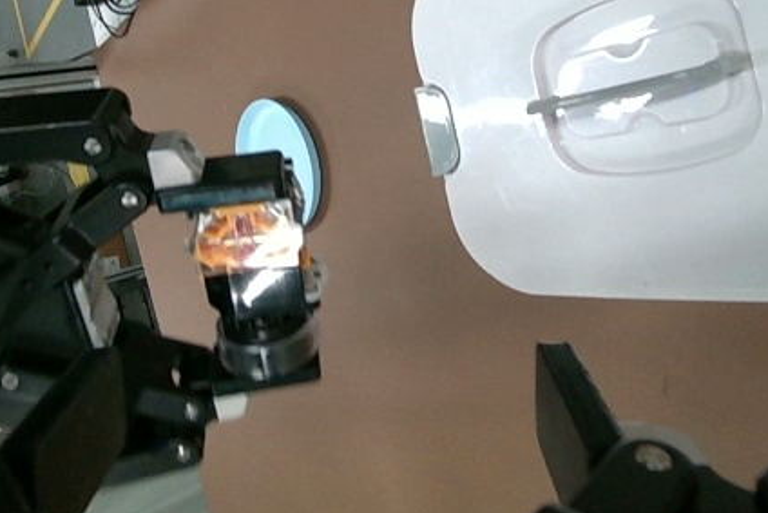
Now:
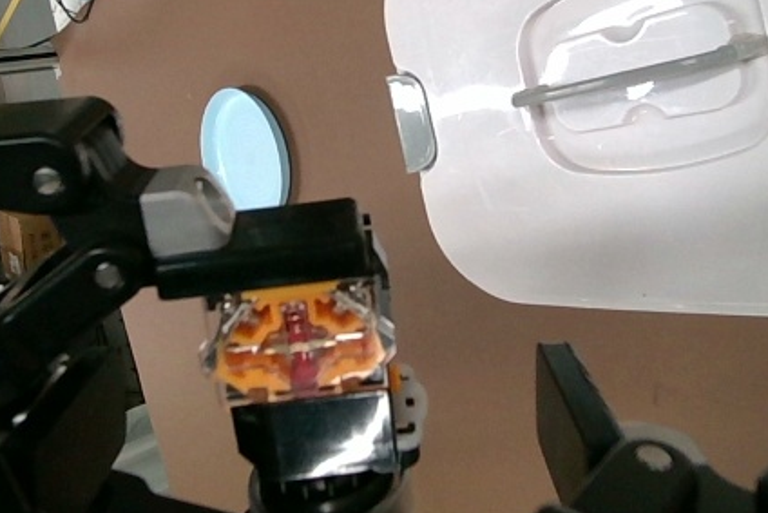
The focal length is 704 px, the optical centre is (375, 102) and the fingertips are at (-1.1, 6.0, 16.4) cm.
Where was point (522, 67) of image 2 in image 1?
[536, 80]
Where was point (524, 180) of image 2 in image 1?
[538, 181]
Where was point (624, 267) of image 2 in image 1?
[628, 260]
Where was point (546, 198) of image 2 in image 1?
[558, 197]
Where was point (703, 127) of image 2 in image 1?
[696, 133]
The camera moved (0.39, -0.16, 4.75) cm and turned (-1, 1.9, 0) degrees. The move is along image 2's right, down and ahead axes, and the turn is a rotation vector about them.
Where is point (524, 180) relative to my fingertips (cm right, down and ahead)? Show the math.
In image 1: (538, 181)
Lens distortion: small, but the shift is too small to rely on once the turn is undone
Depth by eye ≈ 40.3 cm
Right of the camera = (x − centre x) × depth / focal length = (524 − 375) × 40.3 / 704 = 8.5 cm
Down from the camera = (y − centre y) × depth / focal length = (180 − 102) × 40.3 / 704 = 4.5 cm
From the fingertips = (right, down, depth) − fingertips = (8.5, 4.5, 40.3) − (-1.1, 6.0, 16.4) = (9.6, -1.5, 23.9) cm
Would closing now pinch that exact spot? no
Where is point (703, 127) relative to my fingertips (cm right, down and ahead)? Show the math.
In image 1: (696, 133)
Lens distortion: small
Corrected for the turn = (696, 133) rotated by (1, -1.9, 0) degrees = (668, 120)
Parallax in x = 668 − 703 = -35 px
Pixels from centre = 668 − 375 = 293 px
Depth = (focal length × move right − pixels from centre × move ahead) / parallax = (704 × 0.39 − 293 × 4.75) / (-35) = (274.56 − 1391.75) / (-35) = -1117.19 / (-35) = 31.9 cm
Right of the camera ≈ 15.1 cm
Down from the camera ≈ 1.1 cm
From the fingertips = (right, down, depth) − fingertips = (15.1, 1.1, 31.9) − (-1.1, 6.0, 16.4) = (16.2, -4.9, 15.5) cm
Would closing now pinch that exact spot? no
